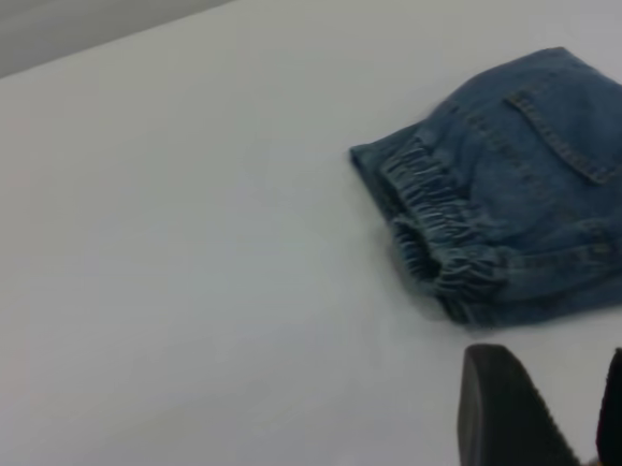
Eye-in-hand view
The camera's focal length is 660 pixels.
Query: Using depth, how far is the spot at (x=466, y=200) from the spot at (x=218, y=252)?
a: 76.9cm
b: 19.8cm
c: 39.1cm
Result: b
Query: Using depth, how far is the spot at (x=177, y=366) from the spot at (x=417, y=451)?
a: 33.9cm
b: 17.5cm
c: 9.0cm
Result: b
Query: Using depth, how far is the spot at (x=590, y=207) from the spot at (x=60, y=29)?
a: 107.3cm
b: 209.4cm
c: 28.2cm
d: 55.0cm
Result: d
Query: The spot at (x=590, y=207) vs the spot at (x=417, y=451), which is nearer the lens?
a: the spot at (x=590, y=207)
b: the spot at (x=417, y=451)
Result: b
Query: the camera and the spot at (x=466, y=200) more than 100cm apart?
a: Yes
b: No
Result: b
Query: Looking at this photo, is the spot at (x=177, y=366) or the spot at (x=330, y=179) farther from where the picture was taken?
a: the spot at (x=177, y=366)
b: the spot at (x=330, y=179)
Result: b
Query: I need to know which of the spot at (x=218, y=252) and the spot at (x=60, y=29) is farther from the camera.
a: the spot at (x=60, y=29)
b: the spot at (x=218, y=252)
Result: a
